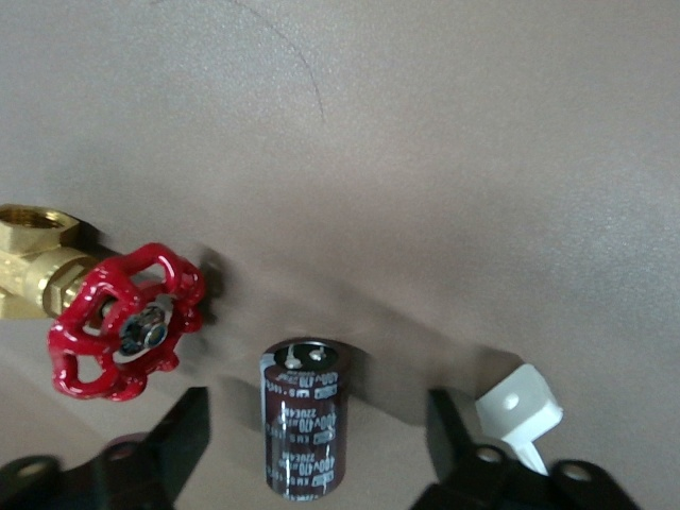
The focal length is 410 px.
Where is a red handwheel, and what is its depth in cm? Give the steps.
Location: (122, 324)
Opposite edges: (77, 398), (177, 255)
Size in the image = sqrt((177 - 77)^2 + (398 - 255)^2) = 174 px
Actual size: about 4.8 cm
Distance from the camera = focal length * actual size / size in the image = 410 * 4.8 / 174 = 11.3 cm
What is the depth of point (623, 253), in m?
0.13
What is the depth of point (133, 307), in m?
0.11
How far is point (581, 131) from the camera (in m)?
0.12
